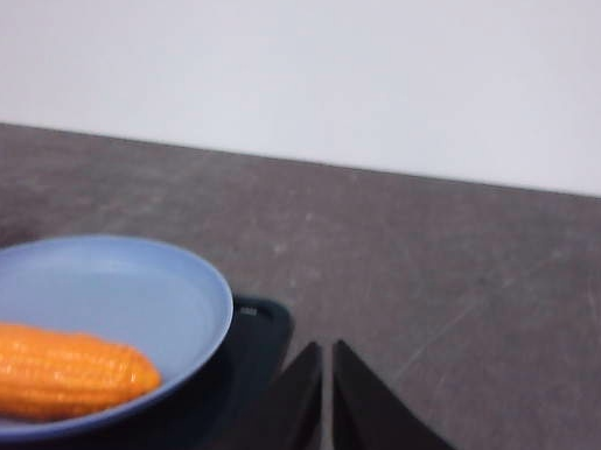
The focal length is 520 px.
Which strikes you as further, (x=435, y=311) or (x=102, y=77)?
(x=102, y=77)

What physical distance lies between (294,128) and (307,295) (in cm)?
37.4

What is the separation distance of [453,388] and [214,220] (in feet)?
0.993

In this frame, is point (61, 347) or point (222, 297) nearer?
point (61, 347)

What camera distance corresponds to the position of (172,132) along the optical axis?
78.2cm

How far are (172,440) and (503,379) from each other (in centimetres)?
21.7

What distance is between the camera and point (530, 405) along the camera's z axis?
13.00 inches

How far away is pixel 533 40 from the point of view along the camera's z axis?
649 millimetres

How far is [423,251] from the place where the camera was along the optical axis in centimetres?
52.0

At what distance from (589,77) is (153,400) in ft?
2.114

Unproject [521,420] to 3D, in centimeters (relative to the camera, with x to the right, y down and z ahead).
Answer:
(13.5, 12.0, 31.8)

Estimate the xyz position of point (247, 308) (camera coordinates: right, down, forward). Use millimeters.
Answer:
(-40, 63, 399)

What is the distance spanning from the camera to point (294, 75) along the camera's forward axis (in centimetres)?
71.8

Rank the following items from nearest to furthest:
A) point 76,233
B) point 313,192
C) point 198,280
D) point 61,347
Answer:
point 61,347, point 198,280, point 76,233, point 313,192

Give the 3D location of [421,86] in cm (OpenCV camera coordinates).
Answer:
(16.1, -18.4, 69.4)

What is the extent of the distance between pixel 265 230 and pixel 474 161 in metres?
0.344

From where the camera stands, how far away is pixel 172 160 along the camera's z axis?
0.716 metres

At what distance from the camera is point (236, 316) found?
39.1 cm

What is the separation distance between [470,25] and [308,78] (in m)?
0.218

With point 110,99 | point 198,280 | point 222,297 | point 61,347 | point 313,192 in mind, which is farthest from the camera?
point 110,99

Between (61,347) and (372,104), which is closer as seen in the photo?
(61,347)

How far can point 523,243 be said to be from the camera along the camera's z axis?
556 mm

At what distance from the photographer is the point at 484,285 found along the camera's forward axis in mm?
467
